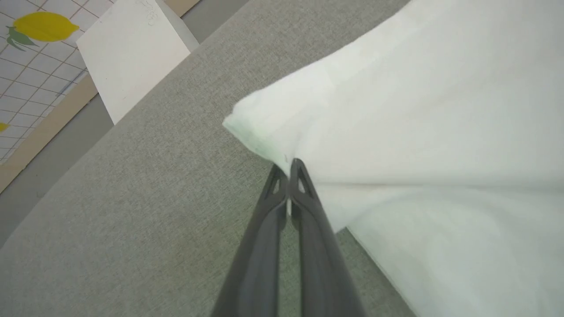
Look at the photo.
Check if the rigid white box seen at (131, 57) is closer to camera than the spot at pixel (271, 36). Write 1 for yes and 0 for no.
0
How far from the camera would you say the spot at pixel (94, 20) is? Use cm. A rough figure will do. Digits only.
48
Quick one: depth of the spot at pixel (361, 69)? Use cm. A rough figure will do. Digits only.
13
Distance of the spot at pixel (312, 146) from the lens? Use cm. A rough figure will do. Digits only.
13
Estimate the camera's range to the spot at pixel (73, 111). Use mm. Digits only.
641
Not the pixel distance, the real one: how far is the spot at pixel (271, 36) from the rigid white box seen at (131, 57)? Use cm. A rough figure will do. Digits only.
45
